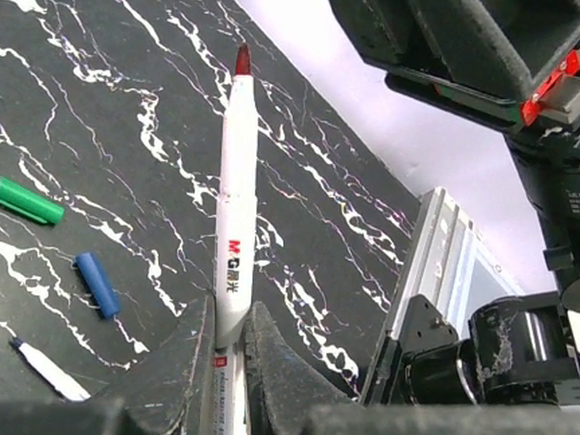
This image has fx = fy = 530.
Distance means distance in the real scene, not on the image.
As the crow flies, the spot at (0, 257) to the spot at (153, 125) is 6.7 inches.
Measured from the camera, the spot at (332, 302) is 18.2 inches away.
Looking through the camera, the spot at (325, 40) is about 24.4 inches away.
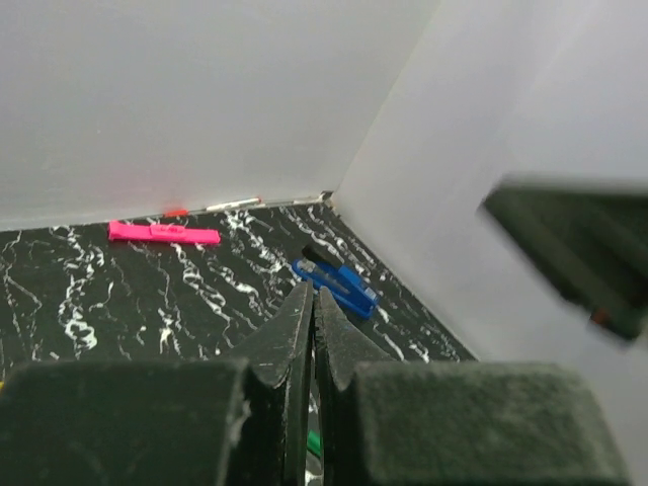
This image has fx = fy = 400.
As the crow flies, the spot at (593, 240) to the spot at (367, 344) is 5.8 inches.
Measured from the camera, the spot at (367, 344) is 3.6 inches away.
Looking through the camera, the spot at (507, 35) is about 25.2 inches away.
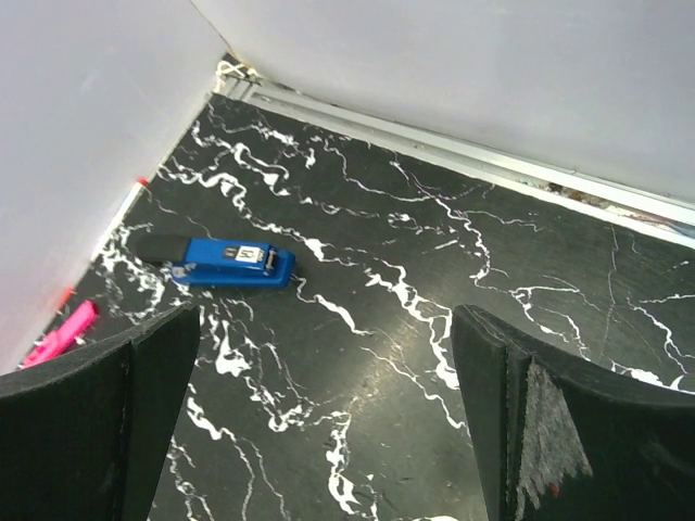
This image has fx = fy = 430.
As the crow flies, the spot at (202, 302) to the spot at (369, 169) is 8.1 inches.
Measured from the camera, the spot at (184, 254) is 14.9 inches away.
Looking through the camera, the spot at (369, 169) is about 15.1 inches away.
